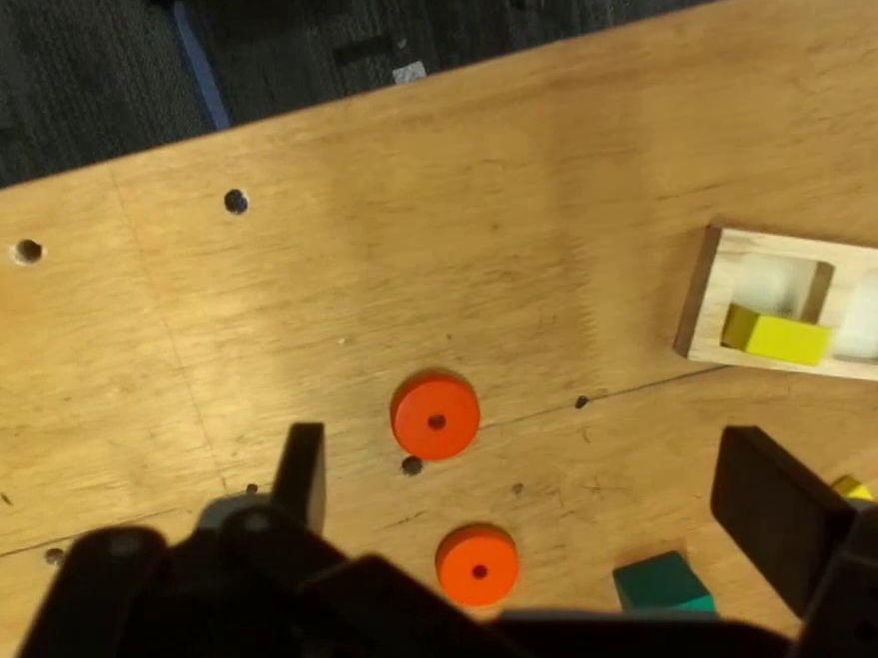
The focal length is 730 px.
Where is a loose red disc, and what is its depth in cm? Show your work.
Pixel: (449, 409)
Edges: (435, 368), (435, 460)
Size in pixels = 460 - 368 = 92 px
Physical size ≈ 3.9 cm
Distance from the camera = focal length · physical size / size in pixels = 730 · 3.9 / 92 = 30.9 cm
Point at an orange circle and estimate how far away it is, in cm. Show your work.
Pixel: (492, 562)
Edges: (435, 565), (518, 565)
Size in pixels = 518 - 435 = 83 px
Physical size ≈ 3.8 cm
Distance from the camera = focal length · physical size / size in pixels = 730 · 3.8 / 83 = 33.4 cm
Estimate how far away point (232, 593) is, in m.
0.11
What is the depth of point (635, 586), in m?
0.33
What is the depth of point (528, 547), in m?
0.34
